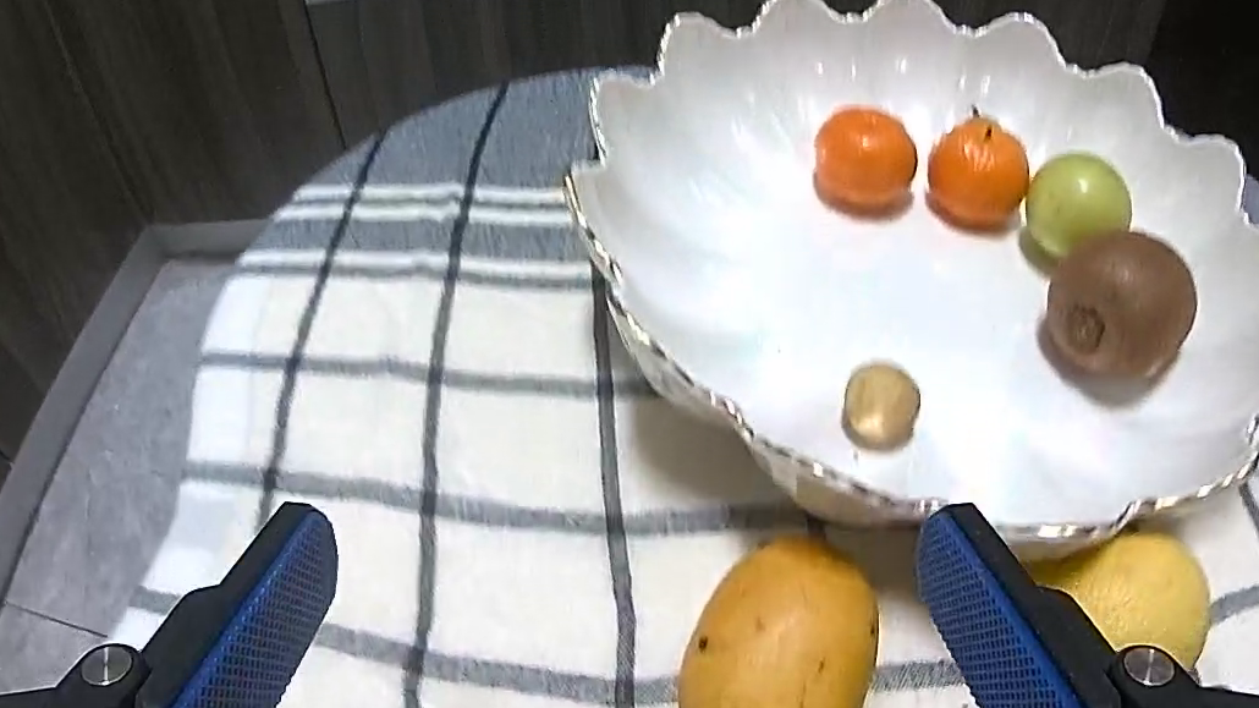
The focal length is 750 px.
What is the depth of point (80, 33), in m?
0.74
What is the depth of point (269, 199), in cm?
95.2
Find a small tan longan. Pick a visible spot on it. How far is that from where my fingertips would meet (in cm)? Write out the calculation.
Where the fingertips would meet: pixel (626, 496), depth ≈ 13.1 cm
Small tan longan: pixel (879, 406), depth ≈ 22.2 cm
Forward = object depth - fingertip depth = 22.2 - 13.1 = 9.1 cm
Right of the fingertips ≈ 7.8 cm
Down from the fingertips ≈ -0.2 cm
Total distance = √(forward² + right² + down²) = √(9.1² + 7.8² + (-0.2)²) = 12.0 cm
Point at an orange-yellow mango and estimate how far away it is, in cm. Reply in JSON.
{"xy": [779, 673], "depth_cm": 16.1}
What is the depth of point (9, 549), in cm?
65.4
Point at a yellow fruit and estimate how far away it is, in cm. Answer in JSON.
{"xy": [1142, 594], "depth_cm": 14.7}
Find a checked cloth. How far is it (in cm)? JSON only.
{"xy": [417, 399], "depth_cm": 26.3}
